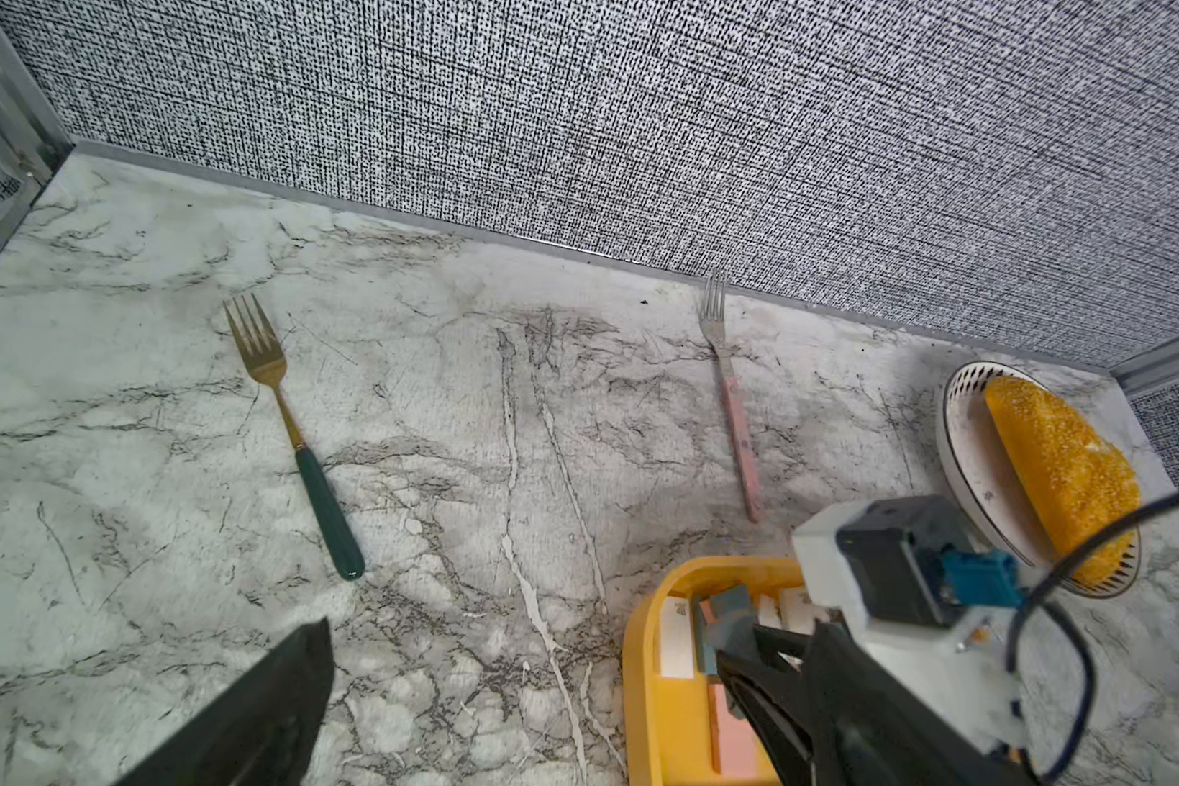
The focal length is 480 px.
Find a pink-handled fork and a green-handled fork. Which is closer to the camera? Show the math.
Pink-handled fork: pixel (711, 299), depth ≈ 45.4 cm
Green-handled fork: pixel (256, 338), depth ≈ 32.6 cm
Compare the depths: 32.6 < 45.4
Closer: green-handled fork
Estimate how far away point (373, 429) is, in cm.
32.4
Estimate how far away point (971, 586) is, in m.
0.150
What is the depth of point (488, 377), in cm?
36.4
